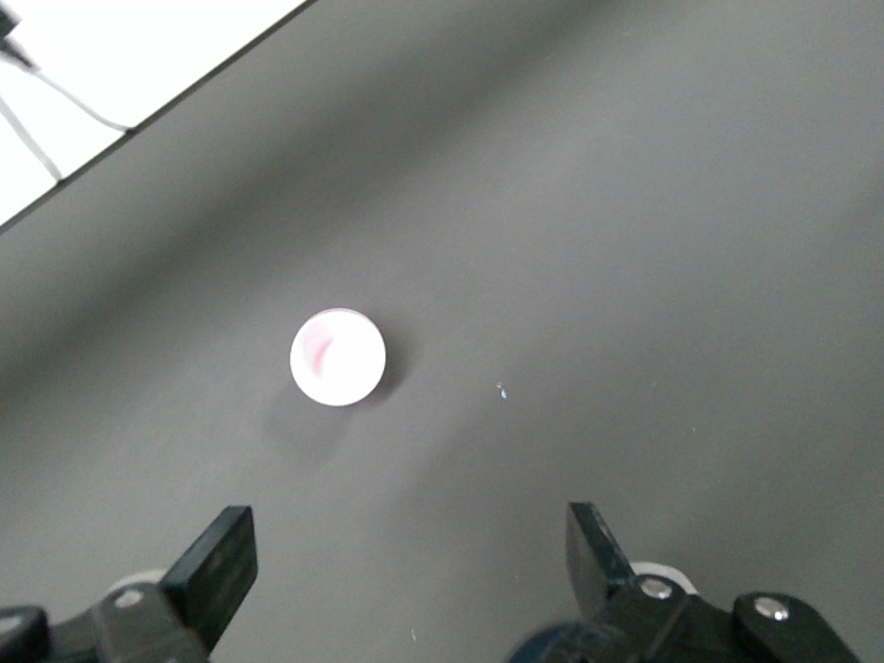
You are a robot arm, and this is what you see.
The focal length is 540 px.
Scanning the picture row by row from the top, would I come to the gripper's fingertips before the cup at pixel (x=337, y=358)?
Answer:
no
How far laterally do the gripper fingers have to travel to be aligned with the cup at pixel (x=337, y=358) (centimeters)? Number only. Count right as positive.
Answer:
-8.6
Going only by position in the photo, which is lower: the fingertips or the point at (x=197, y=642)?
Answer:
the point at (x=197, y=642)
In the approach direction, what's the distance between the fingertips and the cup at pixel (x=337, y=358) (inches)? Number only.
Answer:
12.2
